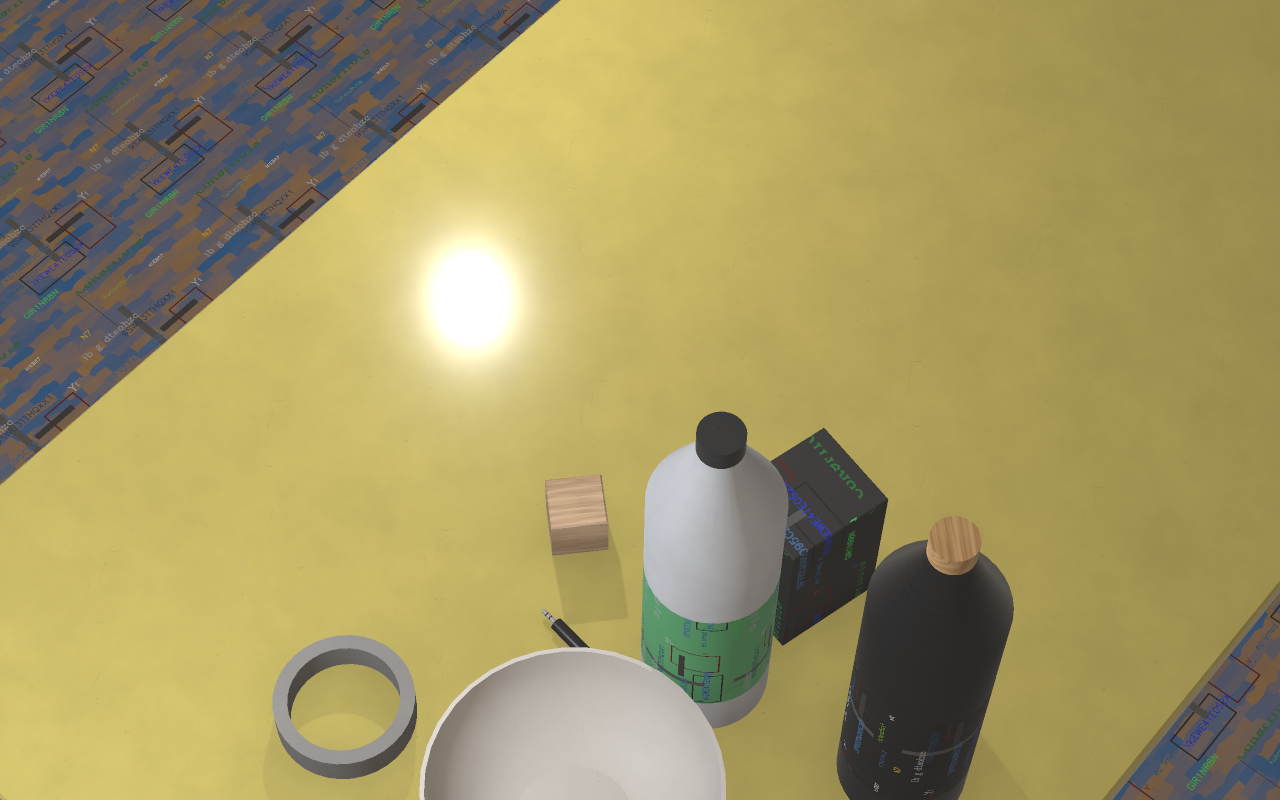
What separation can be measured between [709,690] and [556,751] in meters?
0.12

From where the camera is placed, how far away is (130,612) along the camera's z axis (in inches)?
68.99

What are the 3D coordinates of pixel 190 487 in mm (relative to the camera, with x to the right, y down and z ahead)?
(-323, 63, 1807)

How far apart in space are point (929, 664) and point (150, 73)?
201.9 cm

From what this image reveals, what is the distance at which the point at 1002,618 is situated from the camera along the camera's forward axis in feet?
4.87

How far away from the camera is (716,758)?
163.1 centimetres

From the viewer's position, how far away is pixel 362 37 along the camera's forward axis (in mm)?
3274

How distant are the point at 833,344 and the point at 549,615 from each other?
312 mm

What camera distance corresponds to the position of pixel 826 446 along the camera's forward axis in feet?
5.53

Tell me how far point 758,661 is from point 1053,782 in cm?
22.0

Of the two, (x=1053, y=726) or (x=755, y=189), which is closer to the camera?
(x=1053, y=726)

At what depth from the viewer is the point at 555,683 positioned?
1.69m

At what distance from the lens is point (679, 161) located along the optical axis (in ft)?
6.47

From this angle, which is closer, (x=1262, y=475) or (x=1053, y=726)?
(x=1053, y=726)

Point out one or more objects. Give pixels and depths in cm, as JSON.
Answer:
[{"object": "bottle", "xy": [713, 568], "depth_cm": 151.9}, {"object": "box", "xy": [825, 533], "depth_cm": 165.0}]

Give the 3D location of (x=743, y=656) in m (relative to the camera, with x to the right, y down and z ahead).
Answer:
(0.067, 0.166, 1.630)

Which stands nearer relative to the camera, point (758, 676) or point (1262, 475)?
point (758, 676)

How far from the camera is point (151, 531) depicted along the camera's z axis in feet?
5.86
